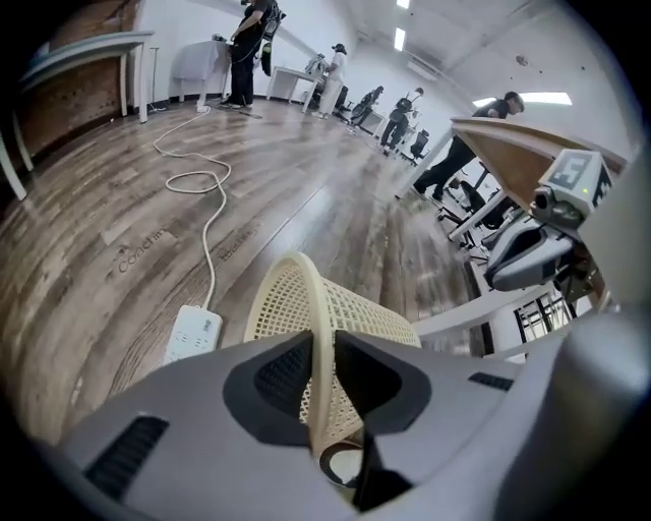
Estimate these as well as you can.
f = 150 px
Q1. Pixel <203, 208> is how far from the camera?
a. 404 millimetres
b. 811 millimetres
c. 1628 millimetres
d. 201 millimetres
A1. a

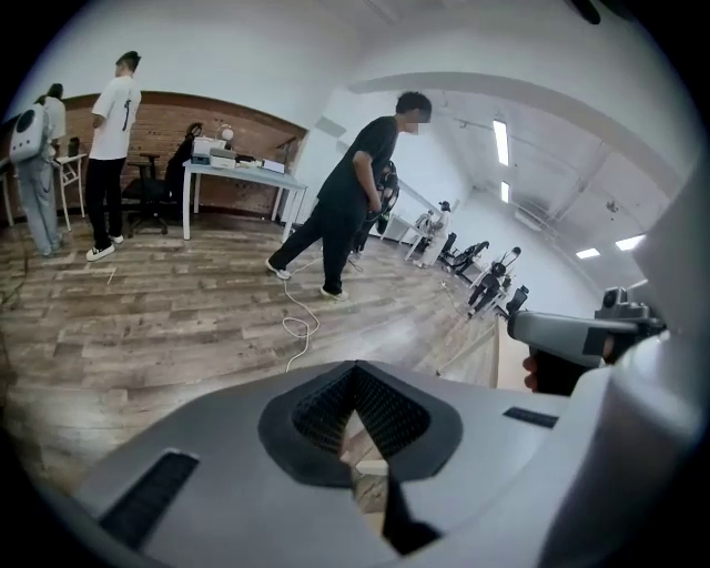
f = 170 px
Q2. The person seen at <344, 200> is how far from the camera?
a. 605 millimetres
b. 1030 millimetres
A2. b

